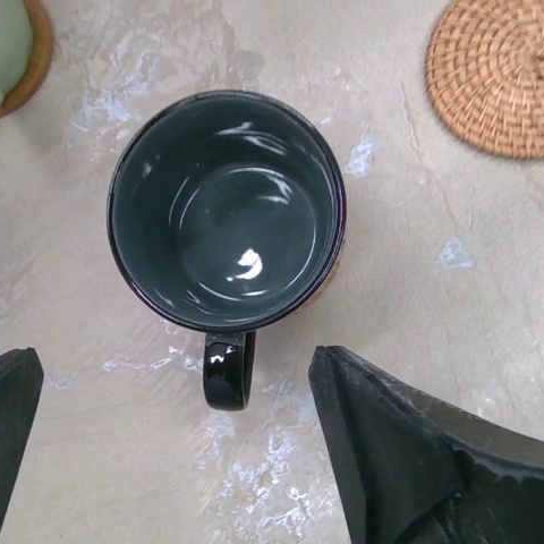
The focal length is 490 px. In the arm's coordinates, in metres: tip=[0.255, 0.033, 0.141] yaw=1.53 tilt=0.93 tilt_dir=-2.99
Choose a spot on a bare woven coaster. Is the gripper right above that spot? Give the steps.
Bare woven coaster: pixel (537, 62)
Where the gripper would land: (209, 349)
Error right in the image ~ 0.147 m
Error up in the image ~ 0.138 m
Image right, in the arm's axes = (cos(yaw), sin(yaw)) = (cos(1.53), sin(1.53)) = (0.041, 0.999)
Image up, in the arm's axes = (-sin(yaw), cos(yaw)) = (-0.999, 0.041)
Move = error right * image right + error up * image up = 0.147 * (0.041, 0.999) + 0.138 * (-0.999, 0.041) = (-0.132, 0.153) m
Target = tip + move = (0.255, 0.033) + (-0.132, 0.153) = (0.123, 0.186) m
Distance to move = sqrt((-0.132)**2 + 0.153**2) = 0.202 m
Lined up (within 0.02 m)? 0.202 >= 0.02, so no
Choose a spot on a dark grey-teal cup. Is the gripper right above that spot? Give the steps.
Dark grey-teal cup: pixel (227, 193)
Where the gripper would land: (209, 349)
Error right in the image ~ -0.007 m (measured parallel to the ground, though from here the point appears right of the landing spot)
Error up in the image ~ 0.079 m
Image right, in the arm's axes = (cos(yaw), sin(yaw)) = (cos(1.53), sin(1.53)) = (0.041, 0.999)
Image up, in the arm's axes = (-sin(yaw), cos(yaw)) = (-0.999, 0.041)
Move = error right * image right + error up * image up = -0.007 * (0.041, 0.999) + 0.079 * (-0.999, 0.041) = (-0.079, -0.004) m
Target = tip + move = (0.255, 0.033) + (-0.079, -0.004) = (0.176, 0.029) m
Distance to move = sqrt((-0.079)**2 + (-0.004)**2) = 0.079 m
Lined up (within 0.02 m)? 0.079 >= 0.02, so no
